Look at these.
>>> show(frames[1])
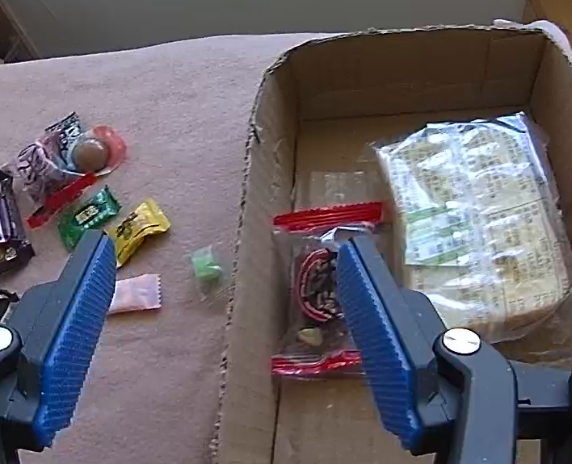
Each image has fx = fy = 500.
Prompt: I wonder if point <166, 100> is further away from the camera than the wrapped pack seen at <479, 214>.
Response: yes

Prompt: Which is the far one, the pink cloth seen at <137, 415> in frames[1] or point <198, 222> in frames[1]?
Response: point <198, 222> in frames[1]

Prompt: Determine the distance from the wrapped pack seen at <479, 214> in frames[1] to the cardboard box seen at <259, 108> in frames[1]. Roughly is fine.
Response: roughly 12 cm

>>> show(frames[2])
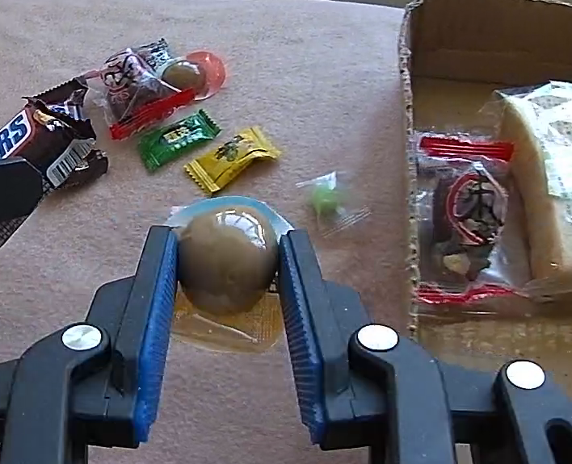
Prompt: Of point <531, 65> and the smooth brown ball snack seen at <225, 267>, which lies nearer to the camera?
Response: the smooth brown ball snack seen at <225, 267>

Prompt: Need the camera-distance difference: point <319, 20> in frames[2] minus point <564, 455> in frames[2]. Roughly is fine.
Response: roughly 27 cm

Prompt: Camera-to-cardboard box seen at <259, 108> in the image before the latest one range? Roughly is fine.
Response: roughly 25 cm

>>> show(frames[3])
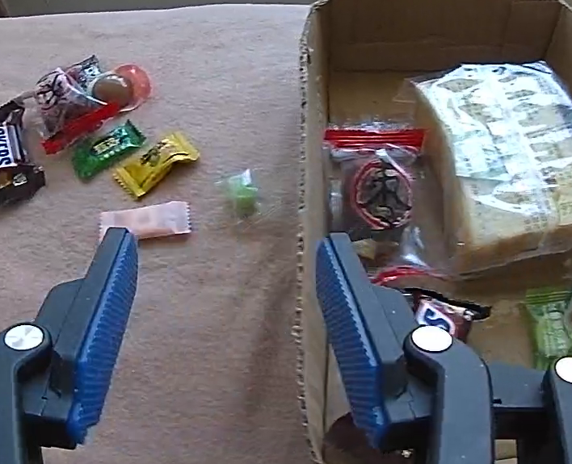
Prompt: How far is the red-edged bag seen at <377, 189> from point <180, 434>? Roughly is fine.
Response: roughly 13 cm

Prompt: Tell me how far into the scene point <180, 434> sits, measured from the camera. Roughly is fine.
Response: roughly 19 cm

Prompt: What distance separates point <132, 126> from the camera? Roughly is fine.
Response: roughly 29 cm

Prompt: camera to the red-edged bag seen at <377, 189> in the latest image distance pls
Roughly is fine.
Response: roughly 22 cm

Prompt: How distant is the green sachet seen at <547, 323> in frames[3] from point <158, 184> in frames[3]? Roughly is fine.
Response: roughly 21 cm

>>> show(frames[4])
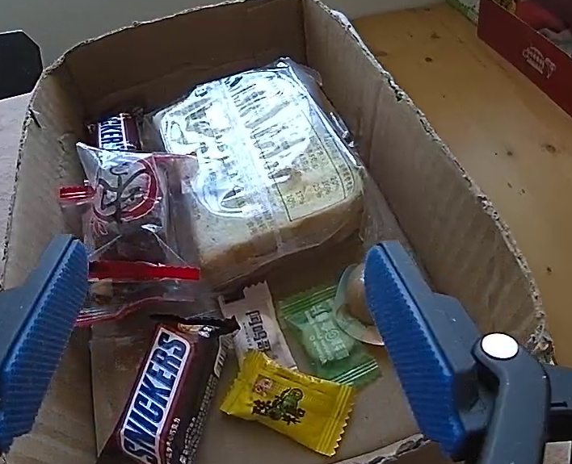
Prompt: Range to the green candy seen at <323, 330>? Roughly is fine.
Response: roughly 20 cm

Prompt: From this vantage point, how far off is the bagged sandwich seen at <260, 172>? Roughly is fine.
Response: roughly 21 cm

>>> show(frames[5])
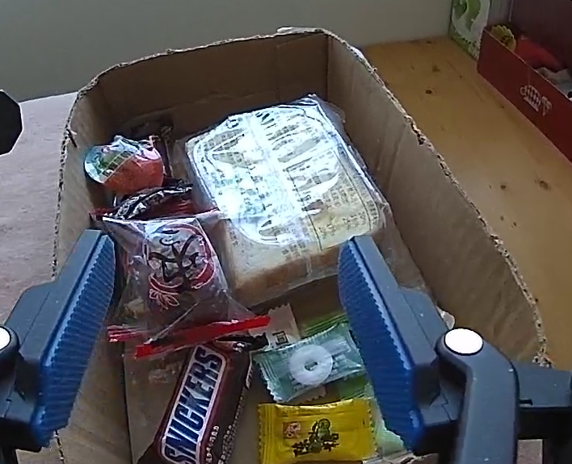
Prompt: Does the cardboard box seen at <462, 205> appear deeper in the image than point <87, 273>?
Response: yes

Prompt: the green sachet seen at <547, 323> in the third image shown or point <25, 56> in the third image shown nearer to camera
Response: the green sachet seen at <547, 323> in the third image shown

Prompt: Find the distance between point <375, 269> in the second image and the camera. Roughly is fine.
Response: roughly 23 cm

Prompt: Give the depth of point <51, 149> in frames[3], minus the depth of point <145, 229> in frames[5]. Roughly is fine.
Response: 7 cm

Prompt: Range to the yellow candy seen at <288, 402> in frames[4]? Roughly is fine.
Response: roughly 18 cm

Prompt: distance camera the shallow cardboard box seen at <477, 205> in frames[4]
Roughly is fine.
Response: roughly 17 cm

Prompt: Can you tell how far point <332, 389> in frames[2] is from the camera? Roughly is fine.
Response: roughly 8 cm

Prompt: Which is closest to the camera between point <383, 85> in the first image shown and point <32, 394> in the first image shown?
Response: point <32, 394> in the first image shown

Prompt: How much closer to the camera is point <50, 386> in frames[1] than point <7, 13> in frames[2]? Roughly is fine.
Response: 30 cm

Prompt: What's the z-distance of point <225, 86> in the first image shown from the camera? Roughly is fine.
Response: roughly 34 cm

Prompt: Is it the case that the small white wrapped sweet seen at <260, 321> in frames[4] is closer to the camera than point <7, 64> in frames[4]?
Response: no

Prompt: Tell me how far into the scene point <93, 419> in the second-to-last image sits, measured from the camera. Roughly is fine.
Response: roughly 19 cm

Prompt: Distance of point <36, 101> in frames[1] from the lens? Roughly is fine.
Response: roughly 37 cm

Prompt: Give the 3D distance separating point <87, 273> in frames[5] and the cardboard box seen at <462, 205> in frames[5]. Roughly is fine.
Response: roughly 16 cm

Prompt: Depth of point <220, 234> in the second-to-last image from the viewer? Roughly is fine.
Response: roughly 20 cm

